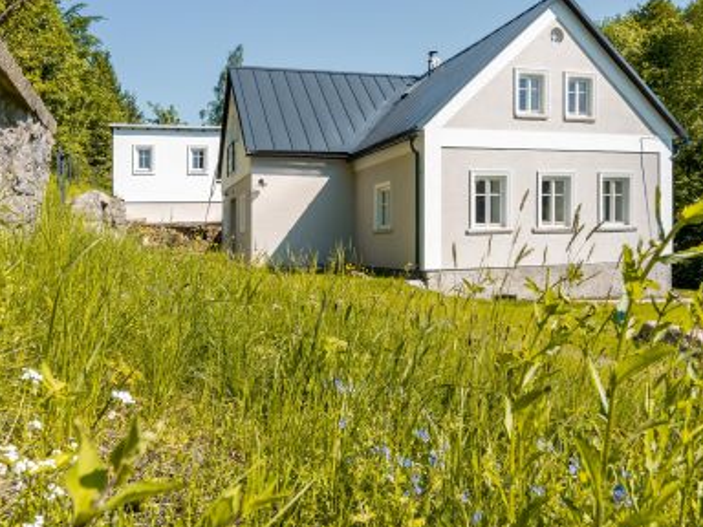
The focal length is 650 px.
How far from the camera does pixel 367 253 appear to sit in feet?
56.5

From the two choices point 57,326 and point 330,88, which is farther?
point 330,88

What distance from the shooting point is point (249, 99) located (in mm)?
18536

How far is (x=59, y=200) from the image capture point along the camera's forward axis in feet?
12.5

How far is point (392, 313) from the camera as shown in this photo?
11.5 ft

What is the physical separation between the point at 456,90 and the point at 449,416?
1362 centimetres

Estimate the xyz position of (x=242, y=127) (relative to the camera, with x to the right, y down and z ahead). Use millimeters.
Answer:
(-2994, -3733, 17580)

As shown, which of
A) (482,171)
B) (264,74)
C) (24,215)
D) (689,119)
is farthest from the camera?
(689,119)

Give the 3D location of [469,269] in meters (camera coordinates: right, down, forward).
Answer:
(2.51, 0.14, 13.92)

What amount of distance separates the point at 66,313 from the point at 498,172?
45.5ft

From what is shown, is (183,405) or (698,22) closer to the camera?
(183,405)

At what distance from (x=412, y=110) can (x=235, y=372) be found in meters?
14.3

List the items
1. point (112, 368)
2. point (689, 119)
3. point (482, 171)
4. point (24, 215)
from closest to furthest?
point (112, 368) < point (24, 215) < point (482, 171) < point (689, 119)

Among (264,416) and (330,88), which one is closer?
(264,416)

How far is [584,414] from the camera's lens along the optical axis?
6.64ft

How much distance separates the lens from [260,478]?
122 centimetres

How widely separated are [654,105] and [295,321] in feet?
50.7

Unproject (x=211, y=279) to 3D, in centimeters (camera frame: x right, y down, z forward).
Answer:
(-82, 9, 375)

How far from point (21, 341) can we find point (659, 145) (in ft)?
54.3

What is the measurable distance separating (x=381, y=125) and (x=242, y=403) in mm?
16085

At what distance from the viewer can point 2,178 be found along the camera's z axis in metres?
4.11

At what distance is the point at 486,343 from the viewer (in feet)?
7.53

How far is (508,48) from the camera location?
15135mm
